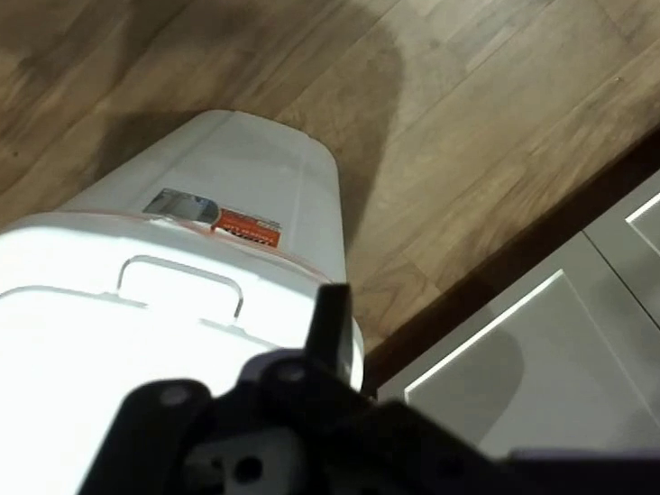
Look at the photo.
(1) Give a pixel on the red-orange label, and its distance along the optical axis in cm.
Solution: (248, 230), 59.8 centimetres
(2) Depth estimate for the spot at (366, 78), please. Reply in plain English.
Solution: I'd say 100.4 centimetres.
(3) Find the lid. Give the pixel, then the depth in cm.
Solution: (73, 405), 54.2 centimetres
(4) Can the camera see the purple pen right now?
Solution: no
